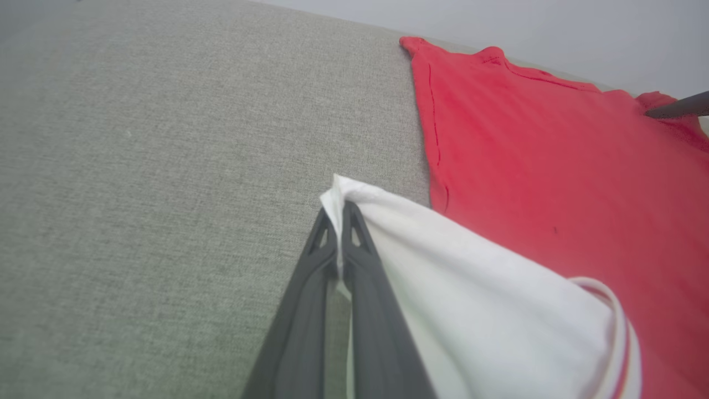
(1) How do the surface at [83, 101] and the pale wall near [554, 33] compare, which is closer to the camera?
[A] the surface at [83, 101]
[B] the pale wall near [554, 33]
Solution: A
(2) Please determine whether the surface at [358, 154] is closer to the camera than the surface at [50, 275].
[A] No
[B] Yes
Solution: A
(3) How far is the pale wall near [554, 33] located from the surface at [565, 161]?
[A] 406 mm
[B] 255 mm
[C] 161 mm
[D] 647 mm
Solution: A
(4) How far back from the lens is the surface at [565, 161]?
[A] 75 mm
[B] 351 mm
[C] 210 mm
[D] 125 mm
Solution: C
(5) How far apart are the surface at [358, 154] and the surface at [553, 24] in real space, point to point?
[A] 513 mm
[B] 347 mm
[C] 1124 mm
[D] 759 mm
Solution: A
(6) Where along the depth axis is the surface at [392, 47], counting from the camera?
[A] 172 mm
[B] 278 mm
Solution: B
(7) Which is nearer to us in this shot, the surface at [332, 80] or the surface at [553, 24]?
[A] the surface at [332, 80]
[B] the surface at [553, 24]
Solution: A
